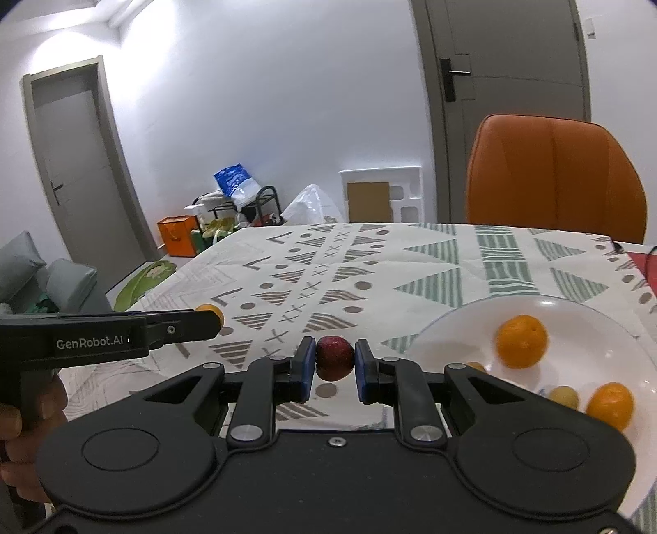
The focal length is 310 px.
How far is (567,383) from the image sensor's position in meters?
0.173

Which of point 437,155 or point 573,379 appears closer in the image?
point 573,379

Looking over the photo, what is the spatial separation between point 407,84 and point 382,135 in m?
0.321

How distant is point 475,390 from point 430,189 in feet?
5.394

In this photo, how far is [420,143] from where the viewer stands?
1.466 m

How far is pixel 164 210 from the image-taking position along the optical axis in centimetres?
241.7

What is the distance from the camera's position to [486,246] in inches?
14.44

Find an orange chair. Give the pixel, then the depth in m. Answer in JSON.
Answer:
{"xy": [554, 177], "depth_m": 0.544}

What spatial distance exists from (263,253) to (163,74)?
2.247 metres

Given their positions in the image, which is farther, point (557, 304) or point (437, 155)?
point (437, 155)

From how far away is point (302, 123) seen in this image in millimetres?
1624

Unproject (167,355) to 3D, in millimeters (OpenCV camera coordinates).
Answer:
(-185, 92, 289)

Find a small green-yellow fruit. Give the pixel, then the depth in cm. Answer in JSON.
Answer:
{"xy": [565, 397], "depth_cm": 14.7}

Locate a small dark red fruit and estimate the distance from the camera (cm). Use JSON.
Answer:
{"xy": [334, 357], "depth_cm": 12.3}

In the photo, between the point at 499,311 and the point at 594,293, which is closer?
the point at 499,311

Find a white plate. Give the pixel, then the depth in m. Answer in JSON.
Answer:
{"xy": [575, 329], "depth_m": 0.189}

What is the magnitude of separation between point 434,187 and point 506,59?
2.706 feet

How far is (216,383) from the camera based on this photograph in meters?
0.080

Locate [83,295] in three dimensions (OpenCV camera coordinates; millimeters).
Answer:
(-1265, 121, 1139)

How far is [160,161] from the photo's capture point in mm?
2145

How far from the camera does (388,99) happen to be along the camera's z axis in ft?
4.587
